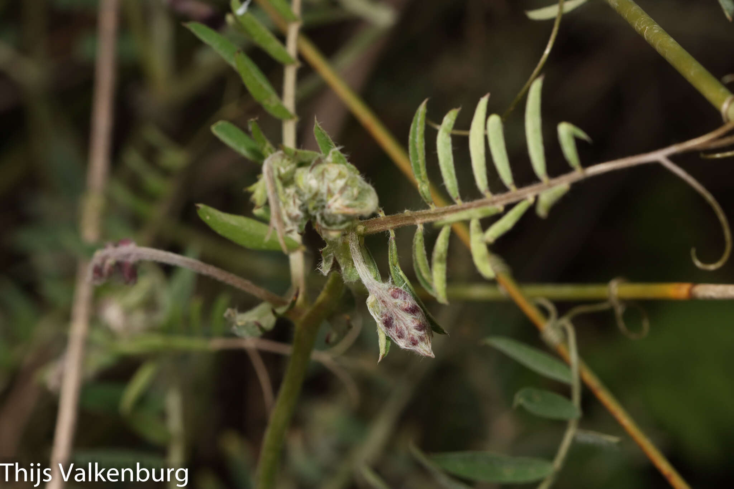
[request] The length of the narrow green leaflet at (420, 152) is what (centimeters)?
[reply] 1.3
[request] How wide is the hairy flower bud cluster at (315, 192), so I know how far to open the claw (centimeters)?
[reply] 0.9
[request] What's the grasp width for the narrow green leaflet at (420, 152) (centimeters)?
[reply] 0.2
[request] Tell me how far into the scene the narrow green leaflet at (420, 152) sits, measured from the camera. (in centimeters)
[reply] 13.2
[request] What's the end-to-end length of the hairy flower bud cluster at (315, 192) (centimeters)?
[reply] 1.5
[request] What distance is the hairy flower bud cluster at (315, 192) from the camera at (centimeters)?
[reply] 11.8
